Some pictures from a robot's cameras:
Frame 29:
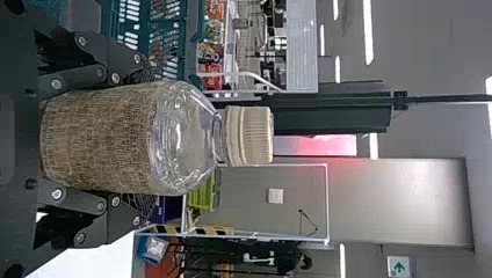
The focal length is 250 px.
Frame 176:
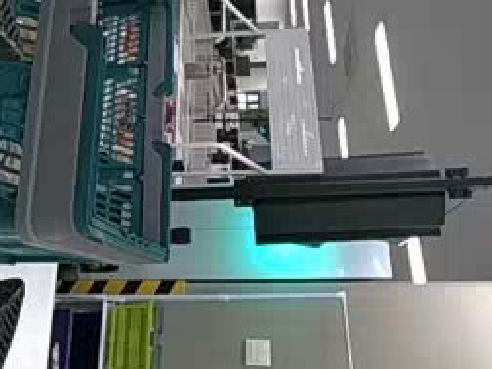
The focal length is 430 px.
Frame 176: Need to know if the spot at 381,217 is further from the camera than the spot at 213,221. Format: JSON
{"answer": false}
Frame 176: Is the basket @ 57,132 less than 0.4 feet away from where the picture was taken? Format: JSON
{"answer": false}
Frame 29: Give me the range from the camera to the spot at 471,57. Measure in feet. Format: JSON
{"answer_ft": 6.5}
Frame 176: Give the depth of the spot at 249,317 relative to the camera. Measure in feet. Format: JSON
{"answer_ft": 7.3}
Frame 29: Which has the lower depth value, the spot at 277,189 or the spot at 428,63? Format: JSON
{"answer": "spot at 277,189"}
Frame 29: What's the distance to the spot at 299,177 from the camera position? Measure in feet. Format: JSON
{"answer_ft": 7.2}
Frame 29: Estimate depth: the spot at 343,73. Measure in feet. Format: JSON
{"answer_ft": 18.4}
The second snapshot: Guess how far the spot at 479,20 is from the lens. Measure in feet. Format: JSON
{"answer_ft": 9.8}
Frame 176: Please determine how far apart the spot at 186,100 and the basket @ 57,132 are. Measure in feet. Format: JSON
{"answer_ft": 4.9}
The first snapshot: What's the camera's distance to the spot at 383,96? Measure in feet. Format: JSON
{"answer_ft": 4.8}
